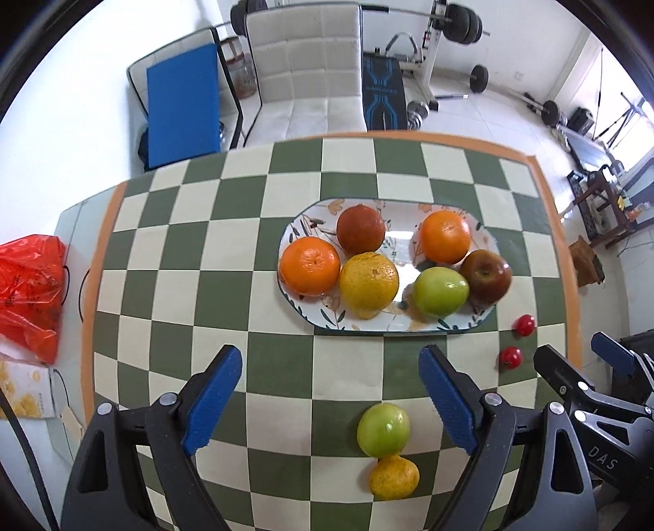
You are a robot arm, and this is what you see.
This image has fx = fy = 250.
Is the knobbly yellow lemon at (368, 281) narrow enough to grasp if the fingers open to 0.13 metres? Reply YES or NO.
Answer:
YES
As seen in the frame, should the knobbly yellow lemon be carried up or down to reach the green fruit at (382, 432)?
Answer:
down
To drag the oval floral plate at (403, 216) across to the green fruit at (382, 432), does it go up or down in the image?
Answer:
down
